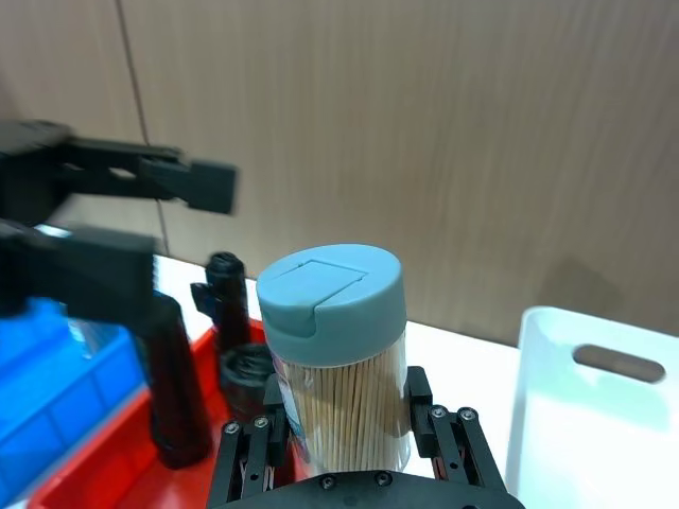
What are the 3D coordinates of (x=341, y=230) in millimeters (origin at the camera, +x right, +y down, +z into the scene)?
(4, -33, 564)

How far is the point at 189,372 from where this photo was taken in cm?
34.1

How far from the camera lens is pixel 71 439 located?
394mm

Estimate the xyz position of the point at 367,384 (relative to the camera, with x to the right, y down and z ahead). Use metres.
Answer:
(0.008, 0.037, 0.120)

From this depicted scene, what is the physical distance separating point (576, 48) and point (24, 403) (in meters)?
0.654

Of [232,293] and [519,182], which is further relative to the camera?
[519,182]

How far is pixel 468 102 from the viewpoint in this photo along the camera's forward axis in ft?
1.420

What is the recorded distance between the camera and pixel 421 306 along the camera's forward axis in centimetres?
57.0

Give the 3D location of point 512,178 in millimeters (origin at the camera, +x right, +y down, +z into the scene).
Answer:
(189, -83, 450)

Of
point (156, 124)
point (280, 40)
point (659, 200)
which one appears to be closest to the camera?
point (659, 200)

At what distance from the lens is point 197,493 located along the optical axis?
0.364 metres

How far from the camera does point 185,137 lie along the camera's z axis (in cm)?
59.2

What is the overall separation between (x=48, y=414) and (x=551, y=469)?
0.461m

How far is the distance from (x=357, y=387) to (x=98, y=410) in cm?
40.6

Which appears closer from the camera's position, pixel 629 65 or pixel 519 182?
pixel 629 65

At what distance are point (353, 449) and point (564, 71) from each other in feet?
1.333

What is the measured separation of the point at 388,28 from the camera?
43.0 centimetres

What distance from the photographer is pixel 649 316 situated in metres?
0.461

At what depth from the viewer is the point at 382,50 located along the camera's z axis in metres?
0.441

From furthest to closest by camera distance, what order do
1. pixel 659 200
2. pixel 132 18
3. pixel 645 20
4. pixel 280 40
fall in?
pixel 132 18 → pixel 280 40 → pixel 659 200 → pixel 645 20

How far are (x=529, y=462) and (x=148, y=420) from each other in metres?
0.358

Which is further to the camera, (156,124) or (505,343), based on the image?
(156,124)

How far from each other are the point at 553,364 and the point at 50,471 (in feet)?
1.631
